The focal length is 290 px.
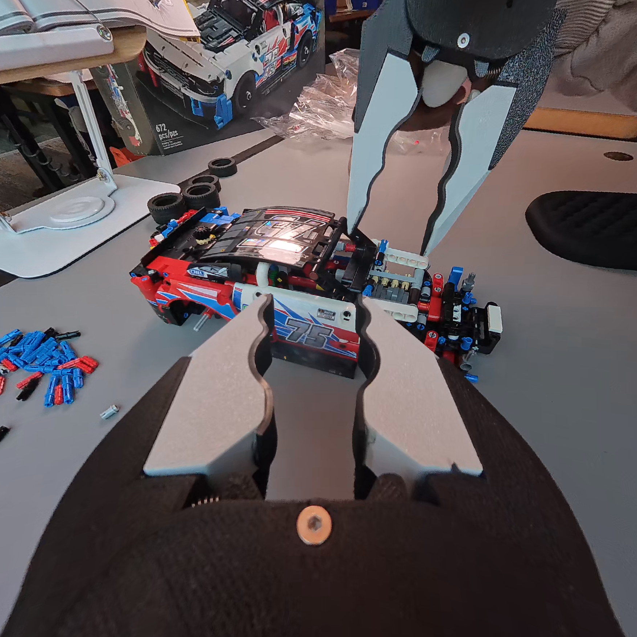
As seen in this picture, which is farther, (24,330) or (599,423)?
(24,330)

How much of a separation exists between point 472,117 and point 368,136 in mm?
60

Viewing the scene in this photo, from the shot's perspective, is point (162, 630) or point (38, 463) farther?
point (38, 463)

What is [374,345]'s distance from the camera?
10.0 cm

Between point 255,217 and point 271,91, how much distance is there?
502 mm

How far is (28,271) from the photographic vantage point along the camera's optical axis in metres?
0.302

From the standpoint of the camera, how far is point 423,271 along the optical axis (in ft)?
0.742

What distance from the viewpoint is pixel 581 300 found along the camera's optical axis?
0.834 ft

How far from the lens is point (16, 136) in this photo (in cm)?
136.1

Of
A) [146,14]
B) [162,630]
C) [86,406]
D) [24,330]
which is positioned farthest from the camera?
[146,14]

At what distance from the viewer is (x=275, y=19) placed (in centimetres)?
52.0

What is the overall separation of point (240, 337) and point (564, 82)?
0.307 metres

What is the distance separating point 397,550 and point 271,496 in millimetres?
135

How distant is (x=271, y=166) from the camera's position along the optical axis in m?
0.477

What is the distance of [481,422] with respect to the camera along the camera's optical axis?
0.238 feet

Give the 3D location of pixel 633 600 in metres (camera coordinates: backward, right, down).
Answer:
(-0.128, 0.140, 0.125)

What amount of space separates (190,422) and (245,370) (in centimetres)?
2.1

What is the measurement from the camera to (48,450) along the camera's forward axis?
0.181 meters

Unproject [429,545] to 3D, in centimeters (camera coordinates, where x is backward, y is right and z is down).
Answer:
(-4.7, 1.8, 3.7)

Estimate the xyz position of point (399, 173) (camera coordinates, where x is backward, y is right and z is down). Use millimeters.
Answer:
(-443, 121, -216)

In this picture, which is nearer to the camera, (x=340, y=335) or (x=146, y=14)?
(x=340, y=335)

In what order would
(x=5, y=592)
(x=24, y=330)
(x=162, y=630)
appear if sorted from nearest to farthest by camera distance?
(x=162, y=630)
(x=5, y=592)
(x=24, y=330)

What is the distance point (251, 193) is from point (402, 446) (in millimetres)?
421
